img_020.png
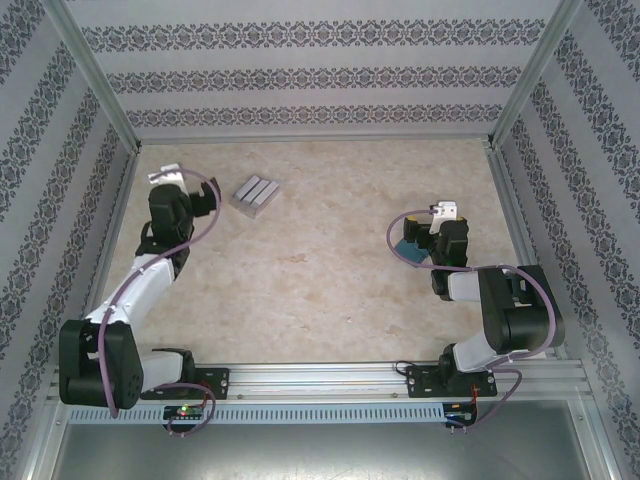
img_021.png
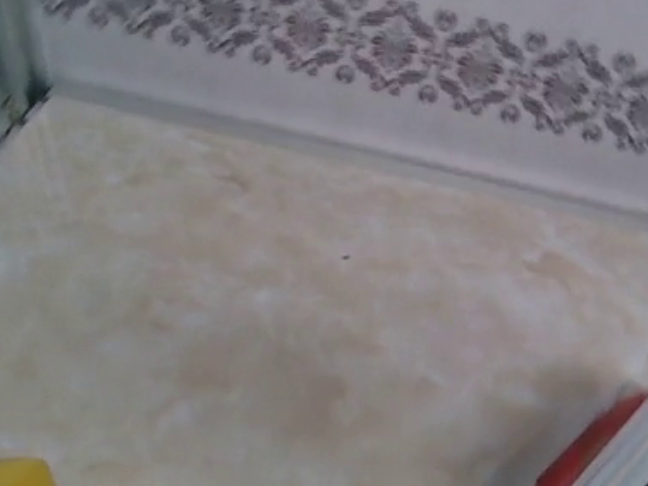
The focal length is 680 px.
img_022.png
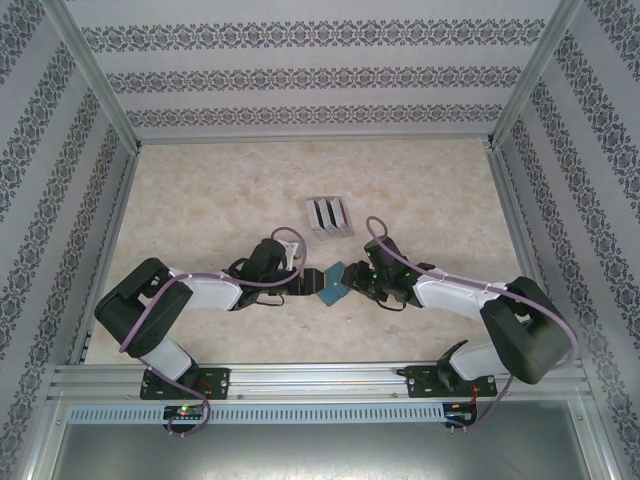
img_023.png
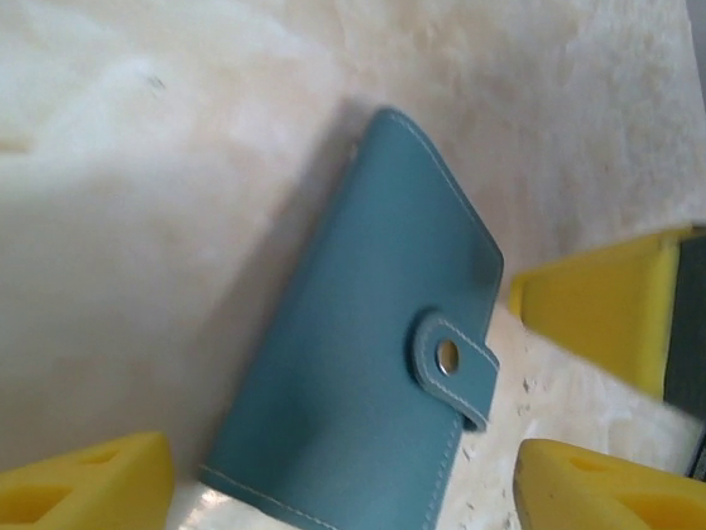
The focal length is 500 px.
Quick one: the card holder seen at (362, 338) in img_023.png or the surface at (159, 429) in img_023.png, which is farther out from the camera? The card holder seen at (362, 338) in img_023.png.
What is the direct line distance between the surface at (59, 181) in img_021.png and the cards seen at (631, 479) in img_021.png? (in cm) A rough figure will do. About 36 centimetres.
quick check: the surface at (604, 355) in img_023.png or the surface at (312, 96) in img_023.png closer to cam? The surface at (604, 355) in img_023.png.
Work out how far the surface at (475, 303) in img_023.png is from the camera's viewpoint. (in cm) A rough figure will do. About 16 centimetres.
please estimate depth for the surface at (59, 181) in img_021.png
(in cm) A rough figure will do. About 44 centimetres.
